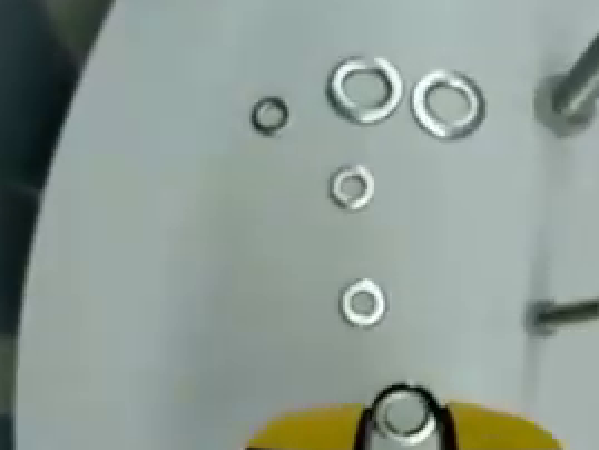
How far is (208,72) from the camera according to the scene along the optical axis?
8.88 inches

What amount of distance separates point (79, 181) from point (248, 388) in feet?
0.420

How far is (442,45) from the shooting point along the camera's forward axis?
0.218 metres

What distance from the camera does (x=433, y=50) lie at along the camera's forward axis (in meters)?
0.218

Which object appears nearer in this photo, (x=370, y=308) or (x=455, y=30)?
(x=370, y=308)

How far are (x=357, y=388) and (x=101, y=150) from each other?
0.537 ft

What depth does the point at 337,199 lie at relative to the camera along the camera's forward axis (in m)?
0.203

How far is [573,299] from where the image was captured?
182 mm

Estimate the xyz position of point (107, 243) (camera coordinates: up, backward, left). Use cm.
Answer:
(-0.9, -20.9, 9.0)

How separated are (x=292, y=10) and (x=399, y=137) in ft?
0.299

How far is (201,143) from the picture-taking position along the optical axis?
216mm

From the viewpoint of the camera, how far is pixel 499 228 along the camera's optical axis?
0.194 metres

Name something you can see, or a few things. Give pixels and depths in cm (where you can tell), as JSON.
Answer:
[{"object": "small washer", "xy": [401, 419]}, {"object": "small bolt", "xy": [575, 310], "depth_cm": 14.6}]

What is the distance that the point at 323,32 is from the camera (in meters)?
0.225

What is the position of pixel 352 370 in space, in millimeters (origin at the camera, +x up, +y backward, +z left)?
(-59, -186, -20)

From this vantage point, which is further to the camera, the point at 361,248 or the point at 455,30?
the point at 455,30

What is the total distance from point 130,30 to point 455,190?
19.4 cm
